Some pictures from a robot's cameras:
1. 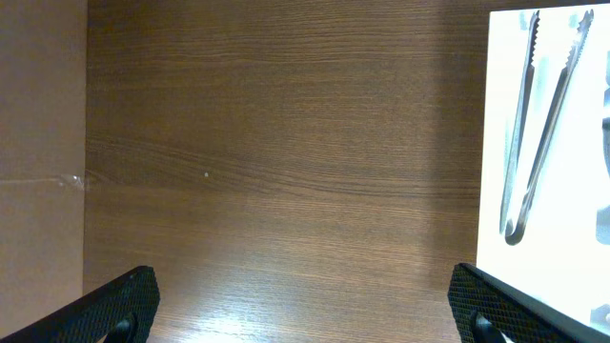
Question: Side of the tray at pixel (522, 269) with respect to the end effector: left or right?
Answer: right

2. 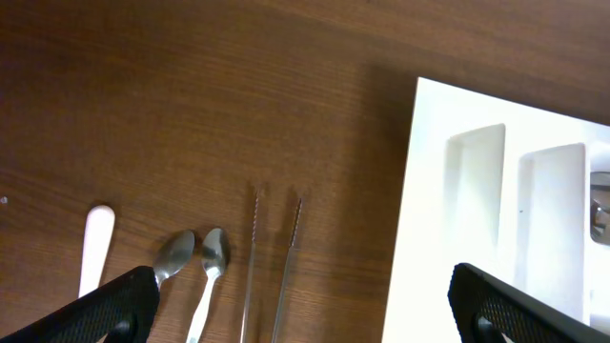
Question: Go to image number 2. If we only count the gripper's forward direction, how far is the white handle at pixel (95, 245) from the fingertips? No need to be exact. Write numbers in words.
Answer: fourteen centimetres

